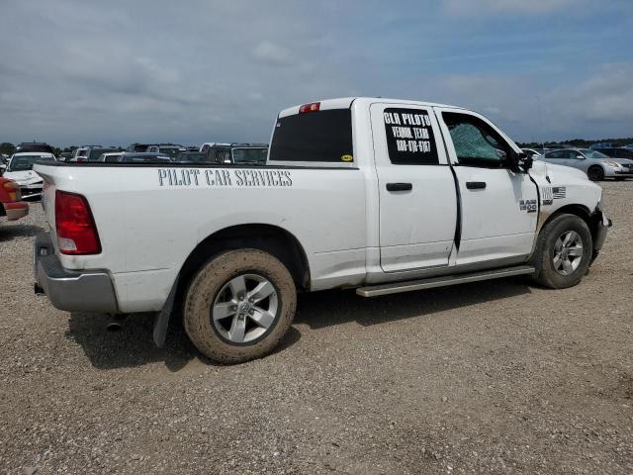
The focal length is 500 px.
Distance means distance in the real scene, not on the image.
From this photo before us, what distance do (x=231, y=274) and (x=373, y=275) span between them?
1.26 m

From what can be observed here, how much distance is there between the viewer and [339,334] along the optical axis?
4293 millimetres

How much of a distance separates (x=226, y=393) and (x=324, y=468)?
1.00m

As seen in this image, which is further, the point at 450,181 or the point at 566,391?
the point at 450,181

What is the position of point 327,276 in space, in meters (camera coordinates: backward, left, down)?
(-4.02, -0.09, 0.32)

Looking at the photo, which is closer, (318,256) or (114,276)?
(114,276)

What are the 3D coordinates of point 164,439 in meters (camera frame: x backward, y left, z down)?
(-2.79, 0.85, 1.14)

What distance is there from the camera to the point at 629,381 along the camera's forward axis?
134 inches

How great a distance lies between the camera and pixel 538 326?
14.6 feet

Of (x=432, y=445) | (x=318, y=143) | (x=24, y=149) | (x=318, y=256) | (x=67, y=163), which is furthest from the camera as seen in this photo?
(x=24, y=149)

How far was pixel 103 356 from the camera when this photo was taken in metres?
3.85

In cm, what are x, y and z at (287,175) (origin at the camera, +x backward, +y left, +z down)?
(-371, 22, -46)

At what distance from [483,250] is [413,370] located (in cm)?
166

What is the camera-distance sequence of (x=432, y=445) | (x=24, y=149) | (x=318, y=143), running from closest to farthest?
(x=432, y=445) → (x=318, y=143) → (x=24, y=149)

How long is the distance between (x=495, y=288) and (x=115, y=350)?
403 cm

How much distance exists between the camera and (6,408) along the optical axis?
3100 mm

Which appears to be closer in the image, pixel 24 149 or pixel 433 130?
pixel 433 130

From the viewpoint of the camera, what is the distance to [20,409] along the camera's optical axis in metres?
3.09

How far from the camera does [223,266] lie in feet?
11.5

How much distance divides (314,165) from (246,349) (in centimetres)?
186

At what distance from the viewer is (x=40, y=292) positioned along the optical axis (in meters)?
3.76

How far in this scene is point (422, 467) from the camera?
2.54 metres

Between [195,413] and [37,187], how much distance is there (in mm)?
13756
